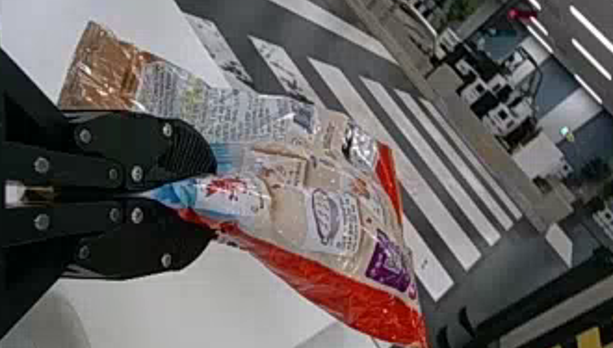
depth excess of the spot at pixel <599, 177> over the spot at pixel <459, 214> (meters): 8.4
viewer distance to the spot at pixel <600, 272> (meters): 1.7
far object the spot at pixel <550, 71> vs the spot at pixel <595, 332>: spot at pixel <550, 71>
foreground pick, the spot at pixel <597, 38> vs the spot at pixel <474, 64>: spot at pixel <597, 38>
